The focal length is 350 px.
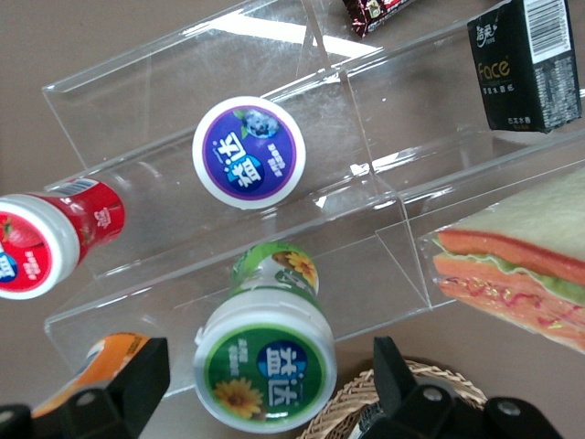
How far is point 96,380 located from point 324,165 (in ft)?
0.811

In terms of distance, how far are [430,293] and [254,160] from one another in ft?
0.448

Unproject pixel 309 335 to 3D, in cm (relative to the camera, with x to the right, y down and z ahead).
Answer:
(0.5, 4.2, 13.0)

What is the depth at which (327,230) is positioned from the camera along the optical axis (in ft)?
0.690

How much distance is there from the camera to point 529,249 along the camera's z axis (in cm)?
14.9

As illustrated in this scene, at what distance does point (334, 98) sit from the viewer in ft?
1.067

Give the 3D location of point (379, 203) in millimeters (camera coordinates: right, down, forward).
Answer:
(49, -10, 207)

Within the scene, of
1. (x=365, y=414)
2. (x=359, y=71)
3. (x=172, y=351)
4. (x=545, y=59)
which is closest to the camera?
(x=545, y=59)

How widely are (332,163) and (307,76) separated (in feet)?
0.271

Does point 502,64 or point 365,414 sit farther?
point 365,414

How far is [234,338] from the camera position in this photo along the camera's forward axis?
5.04 inches

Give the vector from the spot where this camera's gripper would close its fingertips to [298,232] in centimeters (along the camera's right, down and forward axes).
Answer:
(1.1, -4.6, 5.6)

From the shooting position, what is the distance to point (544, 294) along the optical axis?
0.149m

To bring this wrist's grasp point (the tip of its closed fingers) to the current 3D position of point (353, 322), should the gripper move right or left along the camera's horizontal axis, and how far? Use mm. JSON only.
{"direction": "right", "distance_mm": 46}

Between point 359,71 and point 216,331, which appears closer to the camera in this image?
point 216,331

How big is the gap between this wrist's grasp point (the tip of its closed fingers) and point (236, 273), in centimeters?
4.7

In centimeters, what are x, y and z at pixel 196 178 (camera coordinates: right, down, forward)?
(-9.8, -4.0, 34.4)

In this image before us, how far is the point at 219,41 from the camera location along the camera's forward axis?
31.3 cm

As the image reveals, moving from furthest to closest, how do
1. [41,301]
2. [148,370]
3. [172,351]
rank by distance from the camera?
[41,301]
[172,351]
[148,370]

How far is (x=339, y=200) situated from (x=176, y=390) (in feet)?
0.643

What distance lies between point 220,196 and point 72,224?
3.59 inches

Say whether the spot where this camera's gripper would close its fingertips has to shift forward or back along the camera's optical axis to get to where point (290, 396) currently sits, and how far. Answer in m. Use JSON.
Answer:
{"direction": "back", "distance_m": 0.021}

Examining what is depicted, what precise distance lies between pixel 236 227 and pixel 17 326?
0.888ft

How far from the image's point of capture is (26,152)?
0.336 meters

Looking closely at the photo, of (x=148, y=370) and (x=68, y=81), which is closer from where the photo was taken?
(x=148, y=370)

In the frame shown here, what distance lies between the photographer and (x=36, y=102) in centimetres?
32.5

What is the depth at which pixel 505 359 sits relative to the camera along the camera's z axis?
0.400 metres
